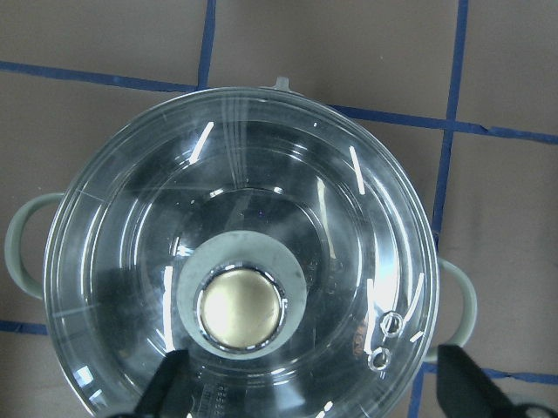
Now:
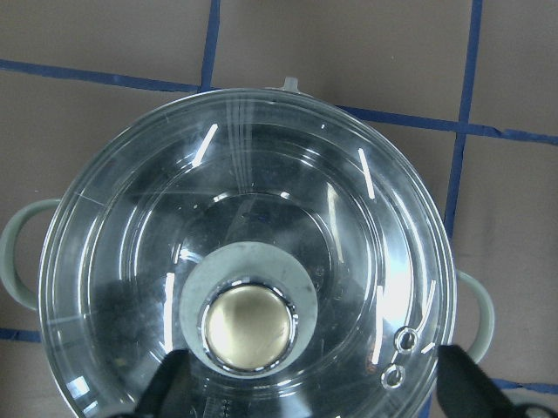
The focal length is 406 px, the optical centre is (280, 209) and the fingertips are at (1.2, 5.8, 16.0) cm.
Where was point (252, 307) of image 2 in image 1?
[244, 289]
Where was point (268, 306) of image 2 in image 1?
[259, 289]
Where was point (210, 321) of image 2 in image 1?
[205, 303]
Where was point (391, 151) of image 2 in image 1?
[376, 146]
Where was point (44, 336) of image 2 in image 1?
[49, 322]
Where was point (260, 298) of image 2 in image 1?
[252, 281]
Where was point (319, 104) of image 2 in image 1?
[308, 102]
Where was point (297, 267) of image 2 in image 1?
[287, 254]
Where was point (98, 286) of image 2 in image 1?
[100, 274]
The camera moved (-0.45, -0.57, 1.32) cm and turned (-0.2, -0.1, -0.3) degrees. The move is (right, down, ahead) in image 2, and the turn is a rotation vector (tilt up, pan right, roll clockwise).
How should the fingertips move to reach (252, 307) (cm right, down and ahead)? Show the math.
In image 1: (244, 289)
Lens distortion: small
Corrected for the turn = (244, 289) rotated by (0.2, 0.1, 0.3) degrees = (244, 287)
Parallax in y = 287 - 307 = -20 px
Pixels from centre = 287 - 209 = 78 px
Depth = (focal length · move down - pixels from centre · move ahead) / parallax = (406 · (-0.57) - 78 · 1.32) / (-20) = (-231.42 - 102.96) / (-20) = -334.38 / (-20) = 16.7 cm
Right of the camera = (x - centre x) · depth / focal length = (252 - 280) · 16.7 / 406 = -1.2 cm
Down from the camera = (y - centre y) · depth / focal length = (307 - 209) · 16.7 / 406 = 4.0 cm
From the fingertips = (right, down, depth) - fingertips = (-1.2, 4.0, 16.7) - (1.2, 5.8, 16.0) = (-2.4, -1.8, 0.7) cm
Between the fingers? maybe
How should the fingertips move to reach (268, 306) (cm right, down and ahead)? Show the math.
In image 1: (259, 289)
Lens distortion: small
Corrected for the turn = (259, 289) rotated by (0.2, 0.1, 0.3) degrees = (259, 287)
Parallax in y = 287 - 306 = -19 px
Pixels from centre = 287 - 209 = 78 px
Depth = (focal length · move down - pixels from centre · move ahead) / parallax = (406 · (-0.57) - 78 · 1.32) / (-19) = (-231.42 - 102.96) / (-19) = -334.38 / (-19) = 17.6 cm
Right of the camera = (x - centre x) · depth / focal length = (268 - 280) · 17.6 / 406 = -0.5 cm
Down from the camera = (y - centre y) · depth / focal length = (306 - 209) · 17.6 / 406 = 4.2 cm
From the fingertips = (right, down, depth) - fingertips = (-0.5, 4.2, 17.6) - (1.2, 5.8, 16.0) = (-1.7, -1.6, 1.6) cm
Between the fingers? no
